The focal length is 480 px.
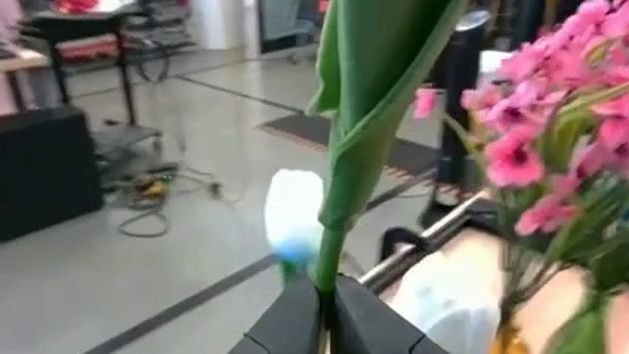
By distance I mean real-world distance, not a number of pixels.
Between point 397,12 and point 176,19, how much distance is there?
21.245ft

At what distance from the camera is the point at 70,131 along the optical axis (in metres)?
2.42

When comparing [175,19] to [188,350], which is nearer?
[188,350]

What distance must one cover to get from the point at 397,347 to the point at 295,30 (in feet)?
19.82

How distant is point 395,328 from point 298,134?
375.8 cm

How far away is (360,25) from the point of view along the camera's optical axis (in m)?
0.07

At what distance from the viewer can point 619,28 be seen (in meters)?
0.30

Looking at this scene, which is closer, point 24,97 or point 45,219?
point 45,219

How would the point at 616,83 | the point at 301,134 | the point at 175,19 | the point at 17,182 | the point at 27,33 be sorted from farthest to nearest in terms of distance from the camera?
the point at 175,19 > the point at 301,134 > the point at 27,33 > the point at 17,182 > the point at 616,83

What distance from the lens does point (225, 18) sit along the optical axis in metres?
5.99

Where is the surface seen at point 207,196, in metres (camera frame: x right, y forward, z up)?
(-0.640, 2.828, -0.116)

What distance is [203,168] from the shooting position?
10.543 feet

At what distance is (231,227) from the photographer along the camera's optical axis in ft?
8.21

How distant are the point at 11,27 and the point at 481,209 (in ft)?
10.20

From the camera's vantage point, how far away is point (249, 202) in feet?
9.08

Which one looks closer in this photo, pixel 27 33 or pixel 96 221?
pixel 96 221

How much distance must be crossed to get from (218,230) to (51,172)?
3.042 ft

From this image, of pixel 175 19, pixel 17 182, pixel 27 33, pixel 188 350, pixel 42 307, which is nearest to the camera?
pixel 188 350

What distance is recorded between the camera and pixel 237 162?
329.6 centimetres

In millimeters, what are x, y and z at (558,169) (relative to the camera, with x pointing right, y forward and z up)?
(147, 303, 4)

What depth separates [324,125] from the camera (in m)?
4.00

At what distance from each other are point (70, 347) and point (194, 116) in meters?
2.76

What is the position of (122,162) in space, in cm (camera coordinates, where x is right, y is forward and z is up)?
(-133.9, 324.8, 10.4)
